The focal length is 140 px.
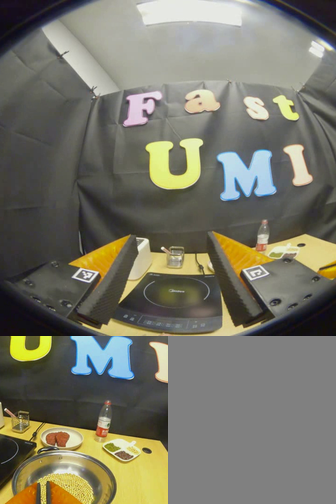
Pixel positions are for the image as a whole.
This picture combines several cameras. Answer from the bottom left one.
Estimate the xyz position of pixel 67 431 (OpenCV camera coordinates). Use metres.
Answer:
(-0.086, 0.069, 0.697)

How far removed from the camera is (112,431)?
30.48 inches

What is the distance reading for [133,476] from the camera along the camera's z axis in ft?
1.42

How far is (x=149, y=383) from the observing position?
66.4 cm

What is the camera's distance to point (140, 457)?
55.1 centimetres

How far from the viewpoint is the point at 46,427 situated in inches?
29.07

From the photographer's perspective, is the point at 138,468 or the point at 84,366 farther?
the point at 84,366

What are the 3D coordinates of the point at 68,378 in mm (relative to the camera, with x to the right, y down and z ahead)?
(-77, -267, 716)

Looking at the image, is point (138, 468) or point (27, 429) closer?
point (138, 468)

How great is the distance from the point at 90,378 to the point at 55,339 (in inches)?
13.38

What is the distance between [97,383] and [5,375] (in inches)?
22.79

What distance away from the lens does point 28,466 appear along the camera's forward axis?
336 millimetres

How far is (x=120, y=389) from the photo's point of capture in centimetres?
70.5

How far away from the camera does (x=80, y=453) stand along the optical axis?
0.43 meters

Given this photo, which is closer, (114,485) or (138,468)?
(114,485)

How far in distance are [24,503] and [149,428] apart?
791 mm

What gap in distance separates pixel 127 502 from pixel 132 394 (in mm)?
588
